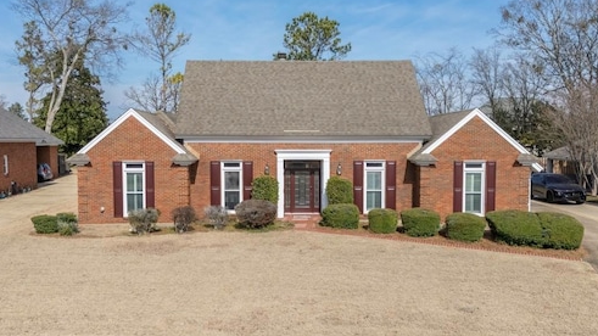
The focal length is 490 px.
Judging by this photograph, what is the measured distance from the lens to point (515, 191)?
19.8m

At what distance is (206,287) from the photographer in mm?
11250

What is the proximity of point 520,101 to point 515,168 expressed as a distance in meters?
36.1

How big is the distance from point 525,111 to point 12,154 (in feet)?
150

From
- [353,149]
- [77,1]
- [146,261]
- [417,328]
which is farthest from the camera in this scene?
[77,1]

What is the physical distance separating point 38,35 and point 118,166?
32.4 metres

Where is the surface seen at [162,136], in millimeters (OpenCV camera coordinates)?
(-5247, -1195, 18606)

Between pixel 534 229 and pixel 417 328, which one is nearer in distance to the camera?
pixel 417 328

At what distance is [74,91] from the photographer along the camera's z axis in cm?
4703

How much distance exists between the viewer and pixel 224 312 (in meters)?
9.72

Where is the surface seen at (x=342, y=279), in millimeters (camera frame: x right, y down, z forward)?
(1068, 2730, 12016)

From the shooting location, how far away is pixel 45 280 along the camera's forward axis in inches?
460

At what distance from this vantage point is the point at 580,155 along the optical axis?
31434mm

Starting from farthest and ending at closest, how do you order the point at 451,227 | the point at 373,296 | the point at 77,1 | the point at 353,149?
the point at 77,1 > the point at 353,149 > the point at 451,227 > the point at 373,296

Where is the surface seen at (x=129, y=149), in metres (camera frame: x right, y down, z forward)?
(-6.55, -0.73, 18.68)

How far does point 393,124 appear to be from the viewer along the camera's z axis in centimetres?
2062

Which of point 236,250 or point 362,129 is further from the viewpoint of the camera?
point 362,129

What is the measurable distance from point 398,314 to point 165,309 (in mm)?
4684

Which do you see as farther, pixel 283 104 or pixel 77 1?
pixel 77 1

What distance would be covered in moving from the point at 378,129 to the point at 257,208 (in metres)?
6.32

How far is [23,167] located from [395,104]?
2320cm

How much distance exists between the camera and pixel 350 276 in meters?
12.2

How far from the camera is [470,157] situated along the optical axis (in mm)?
19567
